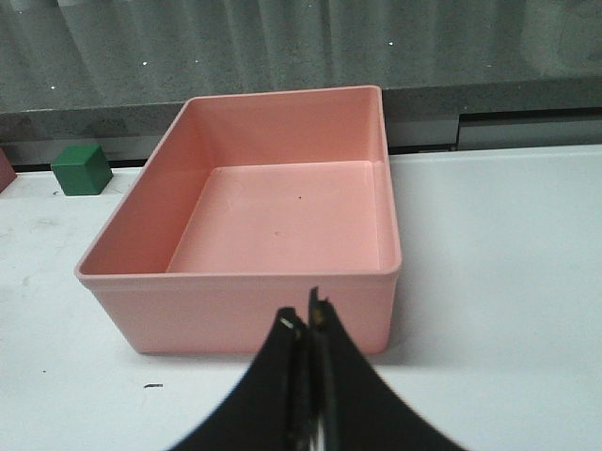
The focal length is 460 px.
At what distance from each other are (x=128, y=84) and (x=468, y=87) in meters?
0.46

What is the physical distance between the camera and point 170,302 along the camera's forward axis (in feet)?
1.15

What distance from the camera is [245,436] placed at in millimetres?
65

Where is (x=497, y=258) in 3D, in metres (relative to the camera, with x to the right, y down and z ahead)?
(0.193, 0.043, 0.451)

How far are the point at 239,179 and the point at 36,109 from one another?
294mm

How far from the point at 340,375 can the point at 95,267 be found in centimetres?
33.1

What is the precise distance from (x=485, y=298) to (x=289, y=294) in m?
0.19

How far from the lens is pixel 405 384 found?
35.5 centimetres

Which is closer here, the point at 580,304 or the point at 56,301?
the point at 580,304

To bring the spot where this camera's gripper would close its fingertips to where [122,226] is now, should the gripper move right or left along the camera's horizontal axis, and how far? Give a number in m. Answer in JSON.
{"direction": "left", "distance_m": 0.157}

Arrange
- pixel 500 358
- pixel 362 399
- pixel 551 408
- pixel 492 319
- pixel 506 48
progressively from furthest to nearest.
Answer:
1. pixel 506 48
2. pixel 492 319
3. pixel 500 358
4. pixel 551 408
5. pixel 362 399

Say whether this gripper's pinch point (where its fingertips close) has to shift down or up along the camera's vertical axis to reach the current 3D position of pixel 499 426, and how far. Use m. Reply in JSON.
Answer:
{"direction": "down", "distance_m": 0.114}

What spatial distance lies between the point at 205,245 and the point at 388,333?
0.23 metres

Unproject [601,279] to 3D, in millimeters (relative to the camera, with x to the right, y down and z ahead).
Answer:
(271, 58, 417)

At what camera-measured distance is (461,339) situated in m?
0.38

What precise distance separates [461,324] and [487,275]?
67mm

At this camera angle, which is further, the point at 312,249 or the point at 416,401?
the point at 312,249

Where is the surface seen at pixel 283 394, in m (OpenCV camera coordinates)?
(-0.002, 0.029, 0.076)

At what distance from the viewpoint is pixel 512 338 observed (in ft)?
1.24

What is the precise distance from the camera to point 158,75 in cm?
68.7

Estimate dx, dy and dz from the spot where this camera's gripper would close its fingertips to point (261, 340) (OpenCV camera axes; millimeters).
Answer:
(-33, 70, 259)

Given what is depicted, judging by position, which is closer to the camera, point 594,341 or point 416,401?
point 416,401

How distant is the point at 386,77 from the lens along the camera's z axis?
59.6cm

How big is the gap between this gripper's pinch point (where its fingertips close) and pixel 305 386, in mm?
23

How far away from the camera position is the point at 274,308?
34.5 centimetres

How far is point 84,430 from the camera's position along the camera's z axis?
35.4 centimetres

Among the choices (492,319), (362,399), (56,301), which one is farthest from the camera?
(56,301)
